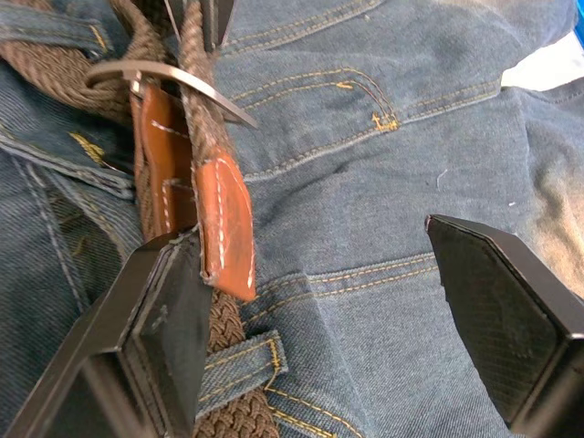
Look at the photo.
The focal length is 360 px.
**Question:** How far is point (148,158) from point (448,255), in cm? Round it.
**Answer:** 8

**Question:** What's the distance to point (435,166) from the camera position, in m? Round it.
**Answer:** 0.19

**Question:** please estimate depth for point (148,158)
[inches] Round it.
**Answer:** 4

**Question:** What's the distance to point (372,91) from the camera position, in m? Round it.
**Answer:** 0.19

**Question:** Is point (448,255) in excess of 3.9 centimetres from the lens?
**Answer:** Yep

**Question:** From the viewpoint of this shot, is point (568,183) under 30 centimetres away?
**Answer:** Yep

